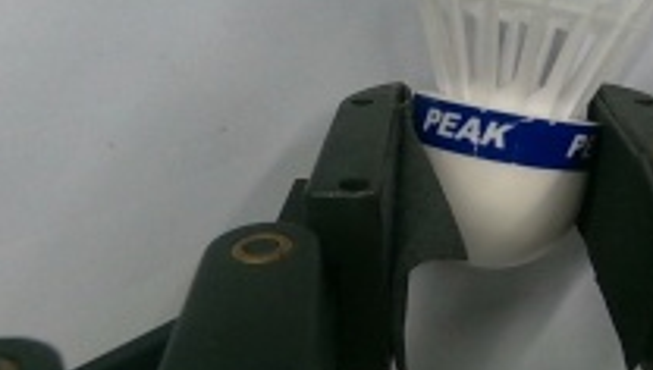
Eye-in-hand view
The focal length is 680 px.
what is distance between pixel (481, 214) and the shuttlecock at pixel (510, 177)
Best guess: 0.7cm.
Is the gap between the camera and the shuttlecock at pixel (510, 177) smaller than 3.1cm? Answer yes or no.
no
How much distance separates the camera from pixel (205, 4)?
It's about 11.4cm away.
